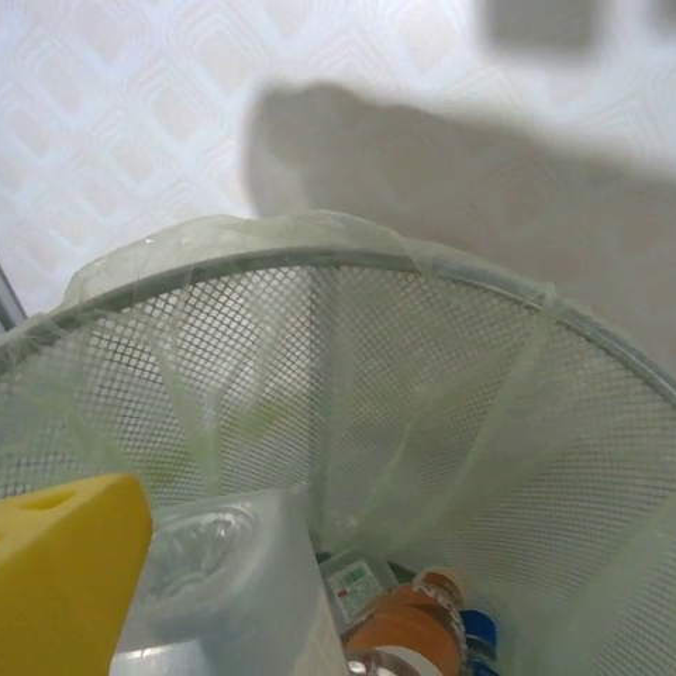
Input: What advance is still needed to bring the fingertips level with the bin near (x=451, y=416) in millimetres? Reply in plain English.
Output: 140 millimeters ahead.
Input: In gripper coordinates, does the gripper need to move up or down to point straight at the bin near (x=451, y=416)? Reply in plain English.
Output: Move the gripper down.
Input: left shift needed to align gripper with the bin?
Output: No.
